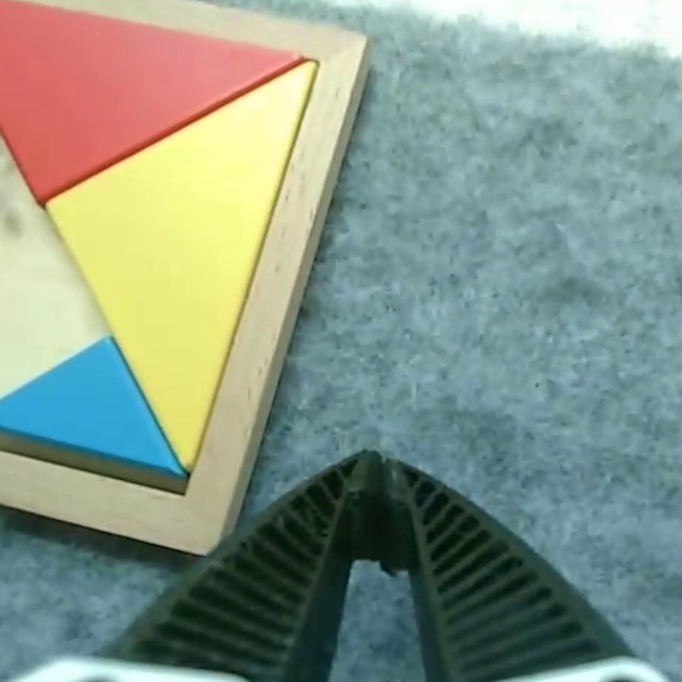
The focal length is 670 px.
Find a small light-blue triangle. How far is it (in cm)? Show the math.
Position in the image: (86, 406)
Edge pixels: (76, 449), (103, 338)
Apparent size = √((103 − 76)² + (449 − 338)²) = 114 px
Real size ≈ 2.2 cm
Distance = focal length × real size / apparent size = 670 × 2.2 / 114 = 12.9 cm
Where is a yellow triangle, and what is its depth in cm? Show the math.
Position in the image: (162, 231)
Edge pixels: (49, 203), (254, 267)
Apparent size = √((254 − 49)² + (267 − 203)²) = 215 px
Real size ≈ 4.6 cm
Distance = focal length × real size / apparent size = 670 × 4.6 / 215 = 14.3 cm
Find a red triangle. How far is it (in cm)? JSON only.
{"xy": [83, 89], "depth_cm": 14.7}
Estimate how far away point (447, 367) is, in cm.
14.2
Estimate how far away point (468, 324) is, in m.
0.144
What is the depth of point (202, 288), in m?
0.138
